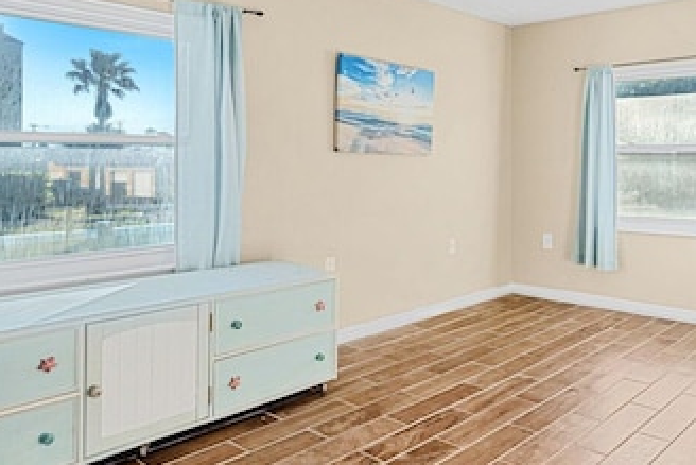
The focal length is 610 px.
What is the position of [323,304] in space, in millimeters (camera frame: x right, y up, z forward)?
(-106, -368, 3320)

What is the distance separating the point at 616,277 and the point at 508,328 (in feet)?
3.79

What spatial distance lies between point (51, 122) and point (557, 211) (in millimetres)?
3951

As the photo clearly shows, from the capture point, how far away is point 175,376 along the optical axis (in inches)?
110

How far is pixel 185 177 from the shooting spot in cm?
339

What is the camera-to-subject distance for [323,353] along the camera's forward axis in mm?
3332

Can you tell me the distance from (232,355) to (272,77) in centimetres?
168

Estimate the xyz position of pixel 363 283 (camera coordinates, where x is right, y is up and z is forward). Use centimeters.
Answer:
(14, -35, 439)

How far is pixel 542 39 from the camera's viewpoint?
521 cm

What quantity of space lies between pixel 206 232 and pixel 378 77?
1688mm

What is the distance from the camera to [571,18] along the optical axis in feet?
16.3

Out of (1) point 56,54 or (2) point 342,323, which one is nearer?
(1) point 56,54

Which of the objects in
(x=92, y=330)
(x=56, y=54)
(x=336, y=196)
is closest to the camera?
(x=92, y=330)

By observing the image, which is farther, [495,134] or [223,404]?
[495,134]

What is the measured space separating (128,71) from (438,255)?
270 centimetres

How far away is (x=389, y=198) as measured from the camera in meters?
4.51

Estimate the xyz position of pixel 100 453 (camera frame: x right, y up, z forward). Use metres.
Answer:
(-0.94, -0.84, 2.64)

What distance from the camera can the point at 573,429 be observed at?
2.83 meters

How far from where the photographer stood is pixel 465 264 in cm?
519

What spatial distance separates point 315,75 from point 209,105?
825 millimetres

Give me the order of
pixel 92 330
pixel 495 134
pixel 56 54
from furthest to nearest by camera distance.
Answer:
pixel 495 134 → pixel 56 54 → pixel 92 330

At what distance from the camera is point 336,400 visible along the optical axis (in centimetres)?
331

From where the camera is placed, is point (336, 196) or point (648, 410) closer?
point (648, 410)
